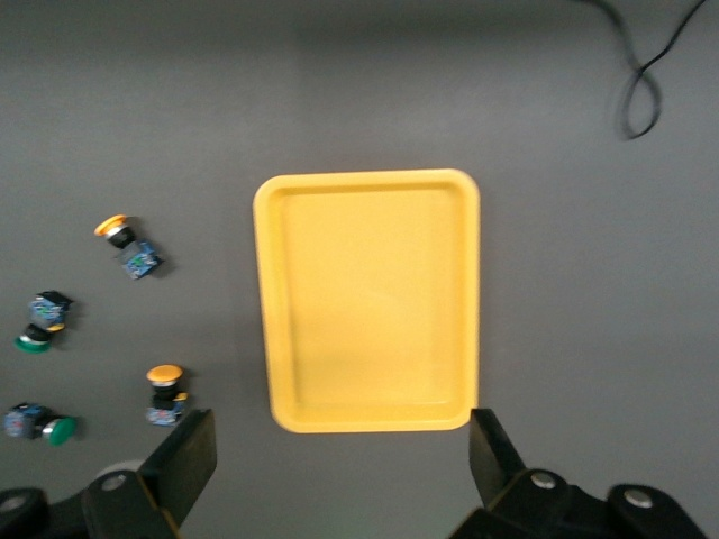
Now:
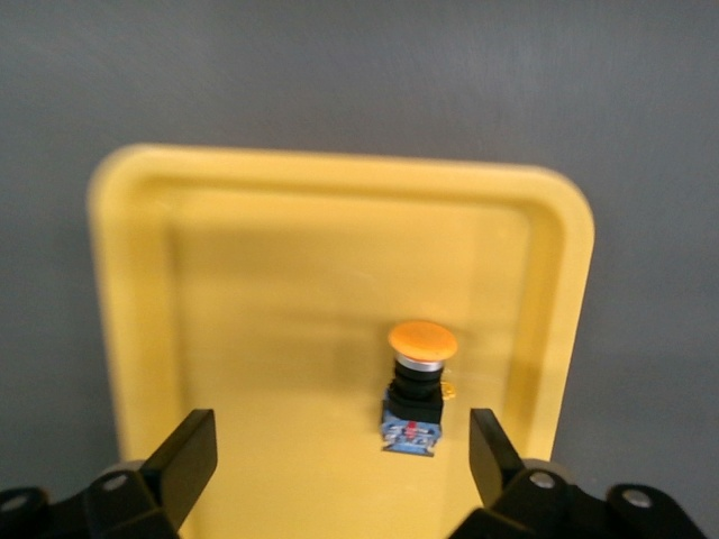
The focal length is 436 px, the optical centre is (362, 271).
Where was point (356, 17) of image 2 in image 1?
[365, 113]
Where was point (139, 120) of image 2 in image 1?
[267, 166]
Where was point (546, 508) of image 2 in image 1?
on the gripper
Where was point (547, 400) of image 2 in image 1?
[471, 276]
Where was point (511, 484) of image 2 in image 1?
on the gripper
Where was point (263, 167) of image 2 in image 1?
[332, 180]
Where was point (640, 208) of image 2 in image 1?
[502, 183]
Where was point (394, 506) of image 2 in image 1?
[406, 357]
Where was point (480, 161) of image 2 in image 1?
[427, 169]
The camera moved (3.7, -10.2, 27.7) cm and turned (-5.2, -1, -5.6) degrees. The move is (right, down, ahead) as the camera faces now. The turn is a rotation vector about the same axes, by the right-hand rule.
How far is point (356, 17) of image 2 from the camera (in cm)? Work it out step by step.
In image 1: (365, 113)
Lens distortion: small
Without the rotation = (365, 113) rotated by (5.2, 1, 5.6) degrees = (391, 68)
Shift in y = 68 - 17 = 51 px
Pixels from centre = 68 - 271 = -203 px
Depth = (focal length * move down - pixels from centre * move ahead) / shift = (436 * (-10.2) - (-203) * 27.7) / 51 = (-4447.2 - (-5623.1)) / 51 = 1175.9 / 51 = 23.1 cm
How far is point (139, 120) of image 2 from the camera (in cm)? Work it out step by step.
In image 1: (267, 166)
Lens distortion: small
Without the rotation = (267, 166) rotated by (5.2, 1, 5.6) degrees = (285, 115)
Shift in x = 285 - 139 = 146 px
Pixels from centre = 285 - 362 = -77 px
Depth = (focal length * move right - pixels from centre * move ahead) / shift = (436 * 3.7 - (-77) * 27.7) / 146 = (1613.2 - (-2132.9)) / 146 = 3746.1 / 146 = 25.7 cm
